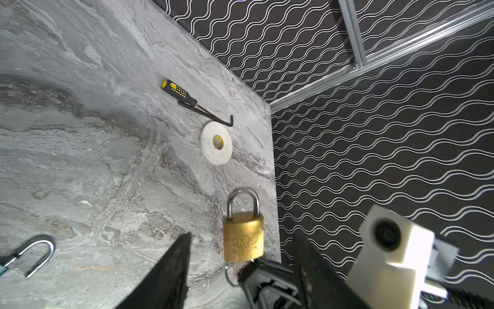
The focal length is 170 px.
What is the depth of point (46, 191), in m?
0.237
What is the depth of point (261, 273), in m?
0.111
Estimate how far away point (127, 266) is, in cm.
28.5
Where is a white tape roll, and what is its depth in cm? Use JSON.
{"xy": [217, 147], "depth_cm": 50.5}
